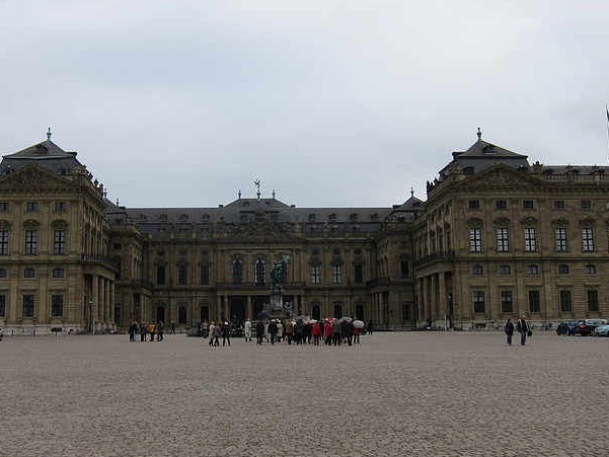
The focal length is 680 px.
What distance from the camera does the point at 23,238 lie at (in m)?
69.1

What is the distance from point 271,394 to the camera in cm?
1500

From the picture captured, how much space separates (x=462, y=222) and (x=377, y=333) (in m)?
14.4

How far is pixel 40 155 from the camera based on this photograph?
72.7m

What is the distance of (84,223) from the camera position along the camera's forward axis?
71.2 metres

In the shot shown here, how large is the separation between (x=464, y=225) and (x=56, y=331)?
1669 inches

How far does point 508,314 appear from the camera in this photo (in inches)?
2722

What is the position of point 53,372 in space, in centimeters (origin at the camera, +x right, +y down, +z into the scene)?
(-783, 449, 2083)

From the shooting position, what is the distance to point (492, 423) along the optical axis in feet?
36.8

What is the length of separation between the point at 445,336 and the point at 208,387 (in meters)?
39.1

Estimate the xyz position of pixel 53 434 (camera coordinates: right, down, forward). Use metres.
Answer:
(-3.86, 3.16, 10.25)

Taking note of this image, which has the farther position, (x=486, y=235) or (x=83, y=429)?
(x=486, y=235)

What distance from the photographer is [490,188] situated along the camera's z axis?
70.8 meters

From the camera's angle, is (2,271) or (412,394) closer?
(412,394)

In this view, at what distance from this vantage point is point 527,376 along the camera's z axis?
1878cm

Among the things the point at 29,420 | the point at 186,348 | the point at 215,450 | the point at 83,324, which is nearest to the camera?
the point at 215,450

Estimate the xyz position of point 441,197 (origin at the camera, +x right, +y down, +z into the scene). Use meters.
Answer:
(14.56, -3.34, 73.96)

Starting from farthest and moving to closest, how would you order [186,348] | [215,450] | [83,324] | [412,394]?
[83,324] > [186,348] > [412,394] > [215,450]

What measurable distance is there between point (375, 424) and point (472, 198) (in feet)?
203

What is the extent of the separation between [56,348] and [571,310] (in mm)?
52237

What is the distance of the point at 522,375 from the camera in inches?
752

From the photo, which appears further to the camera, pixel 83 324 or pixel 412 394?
pixel 83 324

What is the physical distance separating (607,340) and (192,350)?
966 inches
